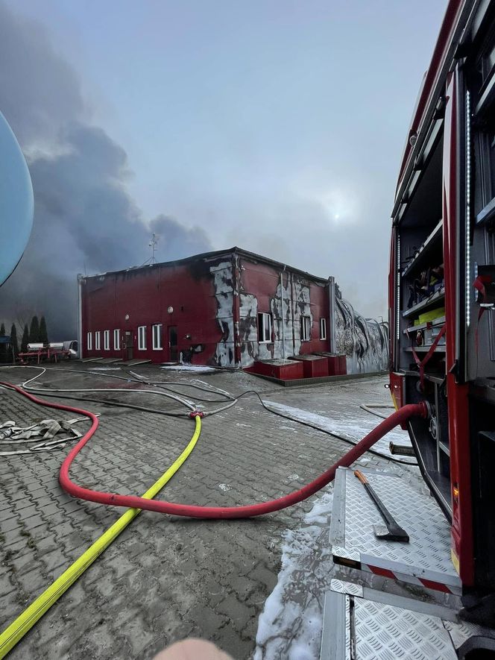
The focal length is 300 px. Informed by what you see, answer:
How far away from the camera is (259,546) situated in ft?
7.48

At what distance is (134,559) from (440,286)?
3.32m

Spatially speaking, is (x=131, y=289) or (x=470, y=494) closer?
(x=470, y=494)

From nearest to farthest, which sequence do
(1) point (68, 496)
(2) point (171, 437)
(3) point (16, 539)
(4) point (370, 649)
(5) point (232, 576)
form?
(4) point (370, 649)
(5) point (232, 576)
(3) point (16, 539)
(1) point (68, 496)
(2) point (171, 437)

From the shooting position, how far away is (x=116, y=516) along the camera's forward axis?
105 inches

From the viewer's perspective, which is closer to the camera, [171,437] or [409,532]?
[409,532]

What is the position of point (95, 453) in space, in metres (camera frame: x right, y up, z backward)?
(-2.19, -1.77, -4.25)

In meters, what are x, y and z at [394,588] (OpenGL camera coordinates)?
(0.80, -1.40, -1.60)

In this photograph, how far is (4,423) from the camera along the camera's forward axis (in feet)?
18.2

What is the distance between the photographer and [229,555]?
218cm

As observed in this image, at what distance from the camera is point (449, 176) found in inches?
63.4

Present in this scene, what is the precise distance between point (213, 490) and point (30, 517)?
5.53 feet

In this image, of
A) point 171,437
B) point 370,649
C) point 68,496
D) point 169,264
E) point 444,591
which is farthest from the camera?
point 169,264

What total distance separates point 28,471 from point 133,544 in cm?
227

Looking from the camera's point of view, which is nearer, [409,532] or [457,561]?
[457,561]

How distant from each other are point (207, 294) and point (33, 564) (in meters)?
15.1

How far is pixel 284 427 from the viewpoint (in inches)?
227

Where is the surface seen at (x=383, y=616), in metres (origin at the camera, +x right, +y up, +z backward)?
(0.66, -1.39, -1.44)

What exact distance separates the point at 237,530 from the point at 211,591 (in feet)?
2.03

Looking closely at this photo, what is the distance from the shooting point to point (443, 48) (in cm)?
169

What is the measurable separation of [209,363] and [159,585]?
1478 centimetres

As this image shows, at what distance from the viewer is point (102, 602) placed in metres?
1.79

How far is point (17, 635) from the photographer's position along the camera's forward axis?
154 centimetres
